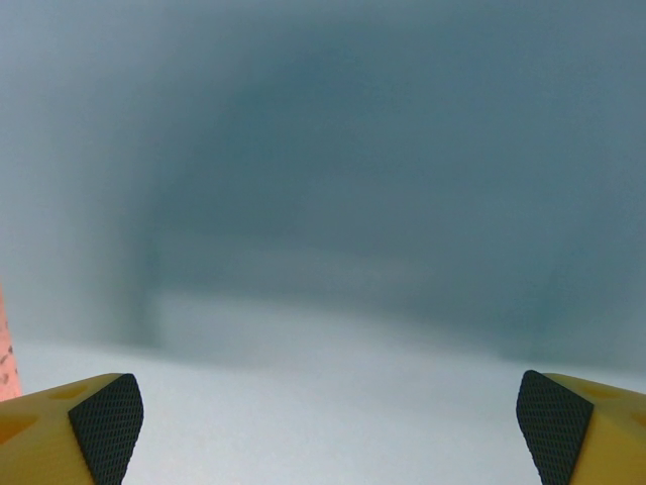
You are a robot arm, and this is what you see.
measured depth of the spot at pixel x=131, y=335: 10.9 cm
measured depth of the paper near x=323, y=384: 11.0 cm
measured depth of the spot at pixel x=246, y=330: 10.7 cm
measured depth of the spot at pixel x=339, y=142: 9.3 cm
measured depth of the spot at pixel x=259, y=107: 9.2 cm
